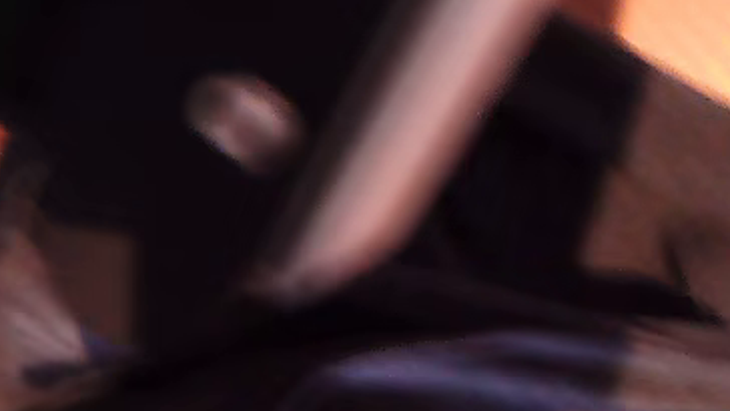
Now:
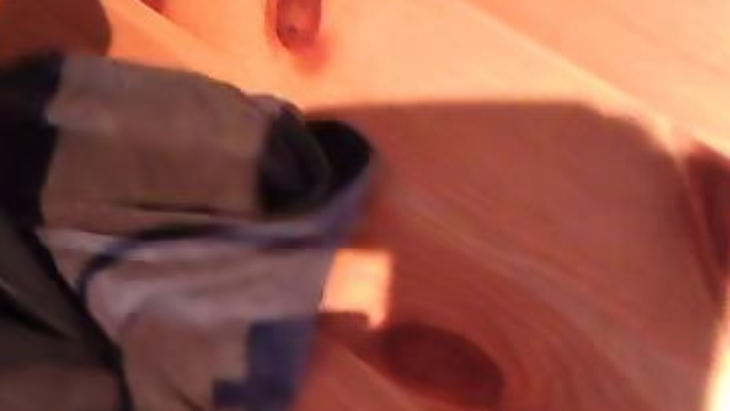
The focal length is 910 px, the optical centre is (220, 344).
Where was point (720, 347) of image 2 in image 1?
out of view
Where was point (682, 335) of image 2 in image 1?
out of view
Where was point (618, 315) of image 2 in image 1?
out of view
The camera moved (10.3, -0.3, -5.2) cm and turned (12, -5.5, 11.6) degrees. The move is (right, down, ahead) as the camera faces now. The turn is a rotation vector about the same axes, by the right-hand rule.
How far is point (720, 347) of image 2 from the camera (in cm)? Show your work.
Match in image 1: out of view, so can't triangulate
Depth ≈ 22.5 cm
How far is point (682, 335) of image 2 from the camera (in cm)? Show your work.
Match in image 1: out of view, so can't triangulate
Depth ≈ 22.8 cm
